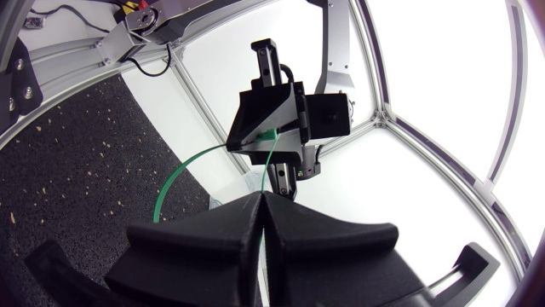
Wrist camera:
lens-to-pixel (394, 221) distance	51.5 cm.
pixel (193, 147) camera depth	53.8 cm.
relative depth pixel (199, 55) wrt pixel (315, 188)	-15.9 cm.
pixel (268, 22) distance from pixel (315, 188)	69.9 cm.
